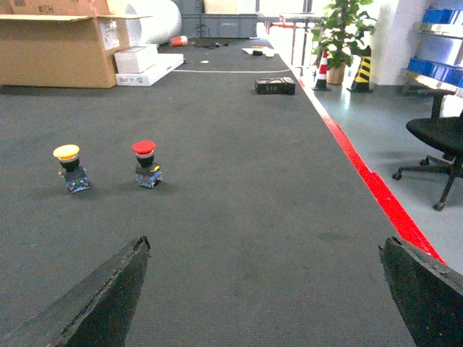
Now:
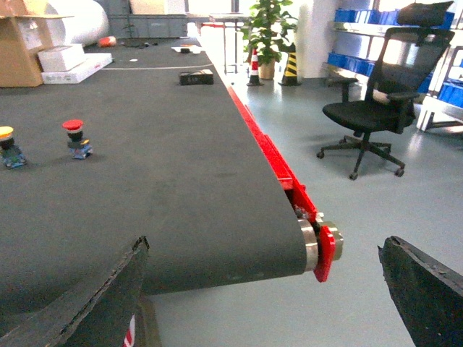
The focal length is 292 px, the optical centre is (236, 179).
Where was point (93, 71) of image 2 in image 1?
[165, 73]
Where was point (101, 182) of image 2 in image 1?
[172, 228]
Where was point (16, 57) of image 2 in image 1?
[94, 58]
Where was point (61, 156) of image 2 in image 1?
[127, 181]
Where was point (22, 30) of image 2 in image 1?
[103, 31]
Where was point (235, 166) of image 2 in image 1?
[343, 222]
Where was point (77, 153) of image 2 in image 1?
[144, 180]
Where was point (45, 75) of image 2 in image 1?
[119, 76]
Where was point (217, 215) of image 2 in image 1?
[333, 312]
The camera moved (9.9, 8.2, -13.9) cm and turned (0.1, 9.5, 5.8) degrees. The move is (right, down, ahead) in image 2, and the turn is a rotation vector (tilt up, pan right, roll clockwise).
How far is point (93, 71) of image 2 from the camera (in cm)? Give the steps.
In image 1: (165, 73)
Lens distortion: small
With the camera's turn undone = (165, 73) rotated by (-0.1, -9.5, -5.8) degrees = (100, 78)
Disparity in x = 100 − 93 = 7 px, too small to triangulate
Estimated depth ≈ 142.9 cm
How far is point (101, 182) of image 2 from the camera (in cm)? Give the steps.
In image 1: (172, 228)
Lens distortion: small
With the camera's turn undone = (172, 228) rotated by (-0.1, -9.5, -5.8) degrees = (125, 240)
Disparity in y = 240 − 182 = 58 px
Pixels from centre = 240 − 179 = 61 px
Depth = (focal length × move down − pixels from centre × move ahead) / disparity = (292 × 8.2 − 61 × (-13.9)) / 58 = (2394.4 − (-847.9)) / 58 = 3242.3 / 58 = 55.9 cm
